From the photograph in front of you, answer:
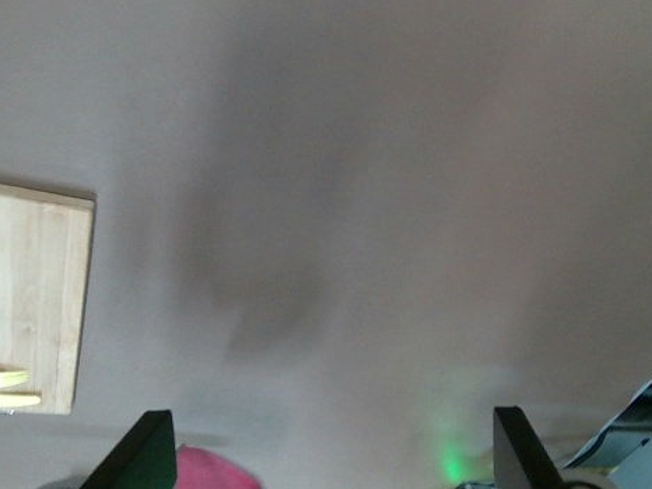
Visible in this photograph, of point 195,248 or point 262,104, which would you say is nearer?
point 262,104

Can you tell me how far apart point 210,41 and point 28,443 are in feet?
2.006

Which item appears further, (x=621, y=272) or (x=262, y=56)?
(x=621, y=272)

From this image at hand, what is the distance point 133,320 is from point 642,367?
73.9cm

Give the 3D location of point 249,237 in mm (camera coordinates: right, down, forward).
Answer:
(-78, -8, 573)

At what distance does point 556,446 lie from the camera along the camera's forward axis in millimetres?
938

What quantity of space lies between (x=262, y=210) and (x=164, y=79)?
0.158 metres

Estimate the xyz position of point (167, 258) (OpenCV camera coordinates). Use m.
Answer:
(-0.164, 0.014, 0.579)

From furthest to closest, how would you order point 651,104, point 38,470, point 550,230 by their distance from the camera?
point 38,470 → point 550,230 → point 651,104

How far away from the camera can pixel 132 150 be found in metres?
0.497

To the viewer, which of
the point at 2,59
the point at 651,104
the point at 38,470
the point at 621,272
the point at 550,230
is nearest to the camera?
the point at 2,59

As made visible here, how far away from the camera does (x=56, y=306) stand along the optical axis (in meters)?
0.587

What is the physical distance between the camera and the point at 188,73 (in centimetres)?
45.4

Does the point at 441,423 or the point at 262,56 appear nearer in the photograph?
the point at 262,56

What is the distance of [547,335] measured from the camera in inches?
28.83

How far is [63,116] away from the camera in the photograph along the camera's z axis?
18.54 inches

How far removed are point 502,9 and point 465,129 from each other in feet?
0.381

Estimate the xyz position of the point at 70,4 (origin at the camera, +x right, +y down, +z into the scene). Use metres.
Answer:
(-0.192, -0.180, 0.413)

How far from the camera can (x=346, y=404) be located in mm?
781

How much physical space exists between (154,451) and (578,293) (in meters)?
0.656

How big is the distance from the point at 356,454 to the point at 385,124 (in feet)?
1.904

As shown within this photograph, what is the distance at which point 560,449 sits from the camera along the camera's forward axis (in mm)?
944

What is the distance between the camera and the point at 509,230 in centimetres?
60.2
